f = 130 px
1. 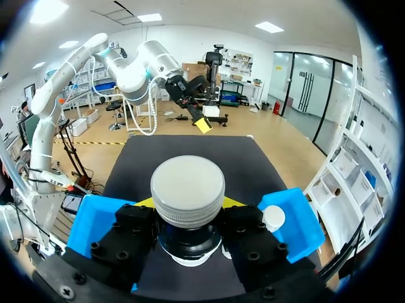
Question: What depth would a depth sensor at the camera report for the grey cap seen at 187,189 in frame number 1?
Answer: The camera is 0.07 metres from the grey cap seen at 187,189 in frame number 1.

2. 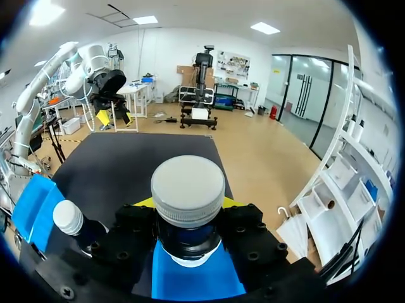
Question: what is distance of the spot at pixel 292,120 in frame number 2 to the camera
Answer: 3.02 metres or so.

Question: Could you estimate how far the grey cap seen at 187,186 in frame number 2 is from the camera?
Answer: 0.07 metres from the camera.

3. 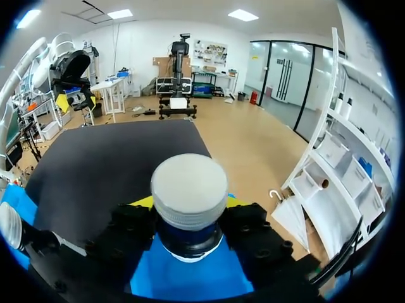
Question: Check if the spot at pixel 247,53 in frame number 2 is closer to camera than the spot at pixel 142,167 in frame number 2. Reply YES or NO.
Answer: NO

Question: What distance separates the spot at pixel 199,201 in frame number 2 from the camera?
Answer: Approximately 0.06 metres.

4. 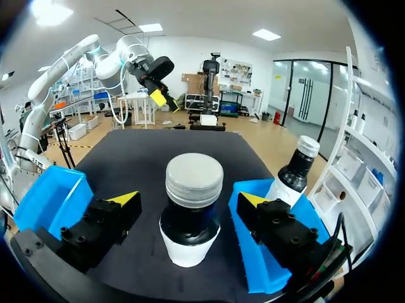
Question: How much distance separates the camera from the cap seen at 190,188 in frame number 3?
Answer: Somewhere near 0.07 metres.

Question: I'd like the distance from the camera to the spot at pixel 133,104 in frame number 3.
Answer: Maybe 2.87 metres.

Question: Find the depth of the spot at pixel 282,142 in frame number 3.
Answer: About 2.12 metres from the camera.

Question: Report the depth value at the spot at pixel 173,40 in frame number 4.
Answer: I'd estimate 3.13 metres.

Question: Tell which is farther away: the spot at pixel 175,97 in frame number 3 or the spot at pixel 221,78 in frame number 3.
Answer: It's the spot at pixel 221,78 in frame number 3.

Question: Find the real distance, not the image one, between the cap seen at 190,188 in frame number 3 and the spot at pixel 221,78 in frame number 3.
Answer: They're about 4.65 metres apart.

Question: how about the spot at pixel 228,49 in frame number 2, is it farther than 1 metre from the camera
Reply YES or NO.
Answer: YES

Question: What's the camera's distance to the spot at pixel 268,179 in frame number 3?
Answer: It's about 1.37 metres away.

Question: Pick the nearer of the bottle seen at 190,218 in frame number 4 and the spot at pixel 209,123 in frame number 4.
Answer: Looks like the bottle seen at 190,218 in frame number 4.

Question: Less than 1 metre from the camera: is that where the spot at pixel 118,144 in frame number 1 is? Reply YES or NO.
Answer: NO

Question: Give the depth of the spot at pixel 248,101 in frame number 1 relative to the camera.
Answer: It's 4.03 metres away.

